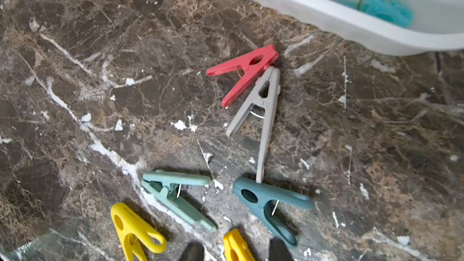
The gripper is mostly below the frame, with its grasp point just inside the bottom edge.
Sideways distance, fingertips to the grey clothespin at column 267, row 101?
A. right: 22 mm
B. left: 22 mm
A. right: 22 mm
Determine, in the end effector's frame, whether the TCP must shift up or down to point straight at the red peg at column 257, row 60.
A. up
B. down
A. up
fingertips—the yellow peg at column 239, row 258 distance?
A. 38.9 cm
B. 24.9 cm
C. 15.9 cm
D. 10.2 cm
D. 10.2 cm
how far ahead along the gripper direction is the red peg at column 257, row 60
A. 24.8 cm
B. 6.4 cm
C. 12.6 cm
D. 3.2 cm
C. 12.6 cm
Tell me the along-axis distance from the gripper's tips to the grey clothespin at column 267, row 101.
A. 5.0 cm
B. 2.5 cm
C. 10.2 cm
C. 10.2 cm
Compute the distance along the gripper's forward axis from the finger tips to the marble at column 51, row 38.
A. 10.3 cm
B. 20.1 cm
B. 20.1 cm
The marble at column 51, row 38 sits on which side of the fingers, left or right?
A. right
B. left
B. left
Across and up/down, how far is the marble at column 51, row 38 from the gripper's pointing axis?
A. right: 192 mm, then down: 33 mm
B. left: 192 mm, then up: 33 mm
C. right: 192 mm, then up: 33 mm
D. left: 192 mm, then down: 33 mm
B. left: 192 mm, then up: 33 mm
